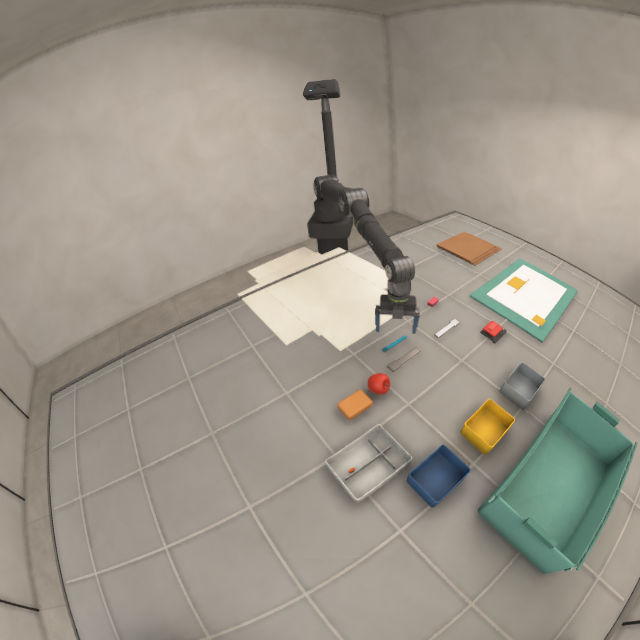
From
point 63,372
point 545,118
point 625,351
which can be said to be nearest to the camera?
point 625,351

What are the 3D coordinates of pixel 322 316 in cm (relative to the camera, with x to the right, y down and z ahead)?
(0.9, -1.3, 112.8)

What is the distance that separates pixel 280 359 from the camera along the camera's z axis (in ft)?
3.243

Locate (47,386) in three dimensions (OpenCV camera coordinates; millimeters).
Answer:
(-2435, 594, 1905)

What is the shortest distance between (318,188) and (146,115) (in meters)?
1.703

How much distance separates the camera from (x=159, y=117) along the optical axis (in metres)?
1.807

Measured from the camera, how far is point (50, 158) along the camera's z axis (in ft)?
4.713

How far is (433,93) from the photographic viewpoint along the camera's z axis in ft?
7.721

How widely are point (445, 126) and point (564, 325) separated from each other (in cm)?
253.0

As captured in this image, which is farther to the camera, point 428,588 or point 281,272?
point 281,272

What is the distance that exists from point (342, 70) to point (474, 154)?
1572 mm

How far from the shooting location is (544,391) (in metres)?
0.754

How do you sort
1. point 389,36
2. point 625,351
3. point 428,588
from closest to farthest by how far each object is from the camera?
point 428,588 < point 625,351 < point 389,36

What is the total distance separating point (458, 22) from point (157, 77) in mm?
2672

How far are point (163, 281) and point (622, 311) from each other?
132.41 inches

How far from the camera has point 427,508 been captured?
0.575 m

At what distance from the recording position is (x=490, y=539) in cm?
48.5

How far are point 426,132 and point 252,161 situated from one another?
1.867 meters

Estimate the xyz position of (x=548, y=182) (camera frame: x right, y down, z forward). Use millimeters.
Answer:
(1944, -1170, 1892)

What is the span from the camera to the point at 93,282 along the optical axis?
7.091 feet

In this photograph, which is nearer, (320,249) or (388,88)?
(320,249)

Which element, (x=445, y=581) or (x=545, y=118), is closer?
(x=445, y=581)

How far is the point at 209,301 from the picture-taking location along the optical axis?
8.433 ft
